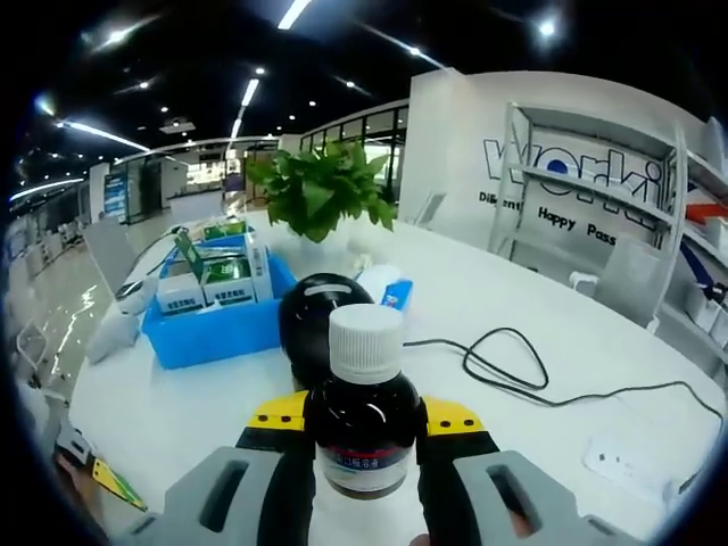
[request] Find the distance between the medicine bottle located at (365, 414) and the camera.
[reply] Around 0.08 m.
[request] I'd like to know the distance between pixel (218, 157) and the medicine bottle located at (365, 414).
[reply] Around 6.98 m.
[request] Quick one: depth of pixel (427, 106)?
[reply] Around 2.40 m.
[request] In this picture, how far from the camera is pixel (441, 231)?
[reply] Around 2.91 m.
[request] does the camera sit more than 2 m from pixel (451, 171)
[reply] Yes.
